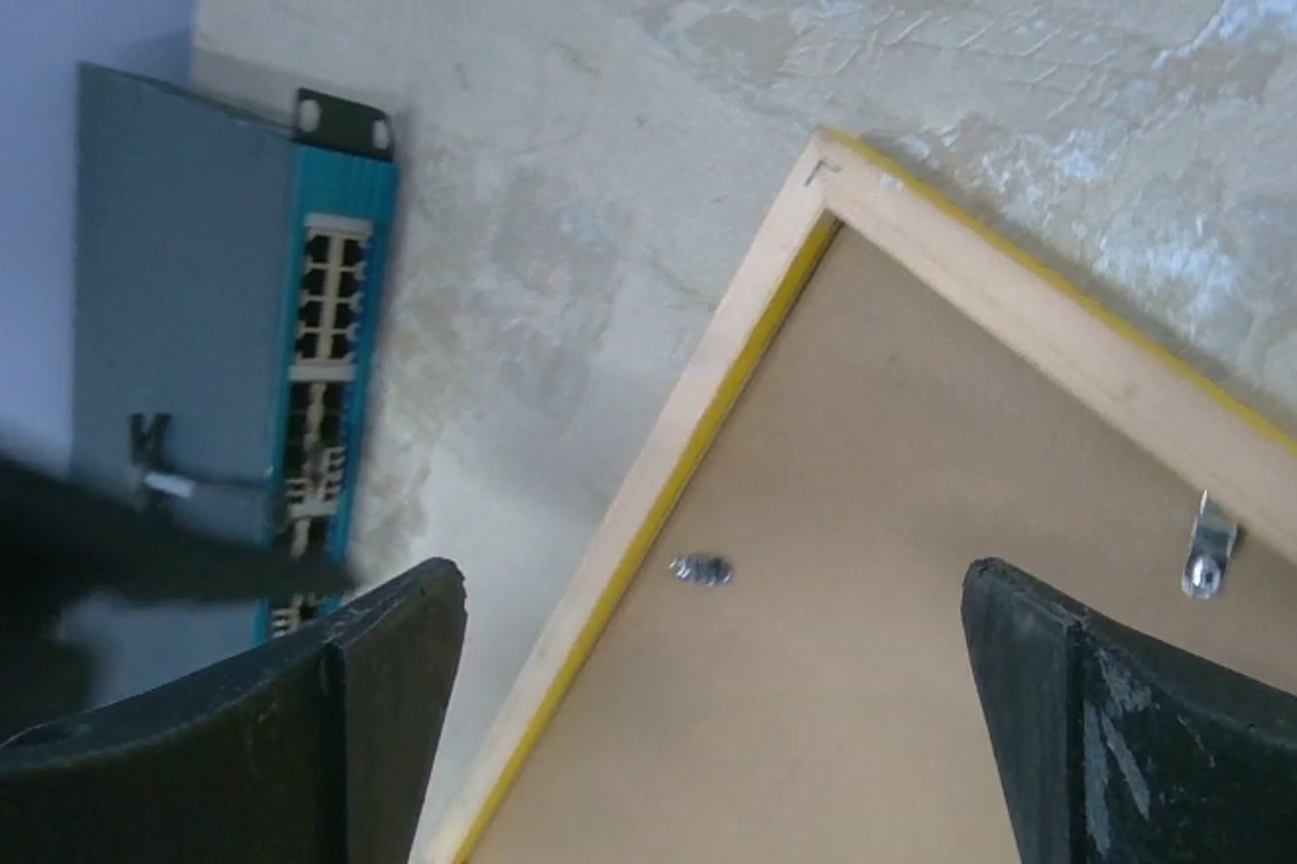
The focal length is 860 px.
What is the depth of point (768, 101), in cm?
24.1
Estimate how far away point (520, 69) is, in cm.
30.8
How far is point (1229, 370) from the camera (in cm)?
17.4
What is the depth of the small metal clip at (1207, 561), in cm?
18.7
